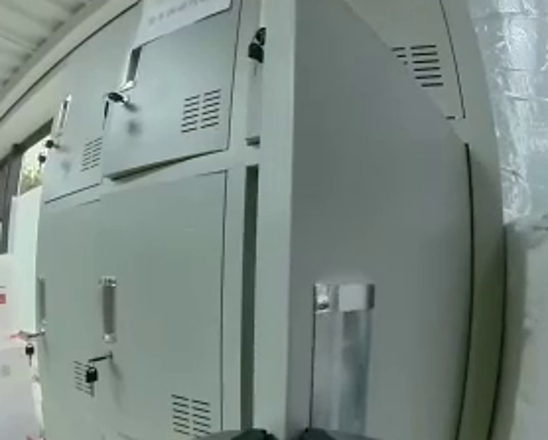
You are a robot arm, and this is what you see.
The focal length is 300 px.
The distance between the lens and the surface at (513, 397) is 7.1 inches.
From the lens, the surface at (539, 233) is about 7.7 inches away.
From the lens, the surface at (117, 141) is about 20.3 inches away.
